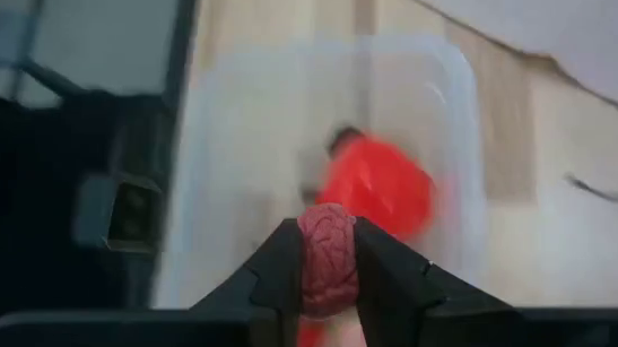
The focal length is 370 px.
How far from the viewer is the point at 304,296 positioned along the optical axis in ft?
0.295

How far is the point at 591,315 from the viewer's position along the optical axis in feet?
0.121

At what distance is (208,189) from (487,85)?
0.614 feet

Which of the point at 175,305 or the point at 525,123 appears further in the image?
the point at 175,305

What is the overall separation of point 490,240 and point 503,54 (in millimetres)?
108

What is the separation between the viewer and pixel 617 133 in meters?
0.197

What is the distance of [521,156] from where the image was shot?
206 millimetres

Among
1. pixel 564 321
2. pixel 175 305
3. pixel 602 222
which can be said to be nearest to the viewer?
pixel 564 321

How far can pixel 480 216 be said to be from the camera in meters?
0.206

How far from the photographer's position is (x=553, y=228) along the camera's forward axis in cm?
19.6

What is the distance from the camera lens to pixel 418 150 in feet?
0.726

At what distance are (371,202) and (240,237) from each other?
0.327 ft

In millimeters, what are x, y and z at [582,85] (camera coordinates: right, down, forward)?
(148, -48, 206)

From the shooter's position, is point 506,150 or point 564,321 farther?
point 506,150

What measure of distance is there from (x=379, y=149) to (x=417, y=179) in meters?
0.024

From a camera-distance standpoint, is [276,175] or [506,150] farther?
[276,175]

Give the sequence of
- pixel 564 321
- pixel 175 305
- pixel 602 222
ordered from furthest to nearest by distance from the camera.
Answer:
pixel 175 305 → pixel 602 222 → pixel 564 321

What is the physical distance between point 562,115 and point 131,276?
283 millimetres

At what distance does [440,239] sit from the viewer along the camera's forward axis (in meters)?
0.209

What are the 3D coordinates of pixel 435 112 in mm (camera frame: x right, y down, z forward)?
(75, -37, 223)

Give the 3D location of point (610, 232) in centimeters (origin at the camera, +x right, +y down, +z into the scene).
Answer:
(14.9, 2.9, 19.0)

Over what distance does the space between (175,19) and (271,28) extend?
3.44 inches

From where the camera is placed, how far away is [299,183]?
235mm
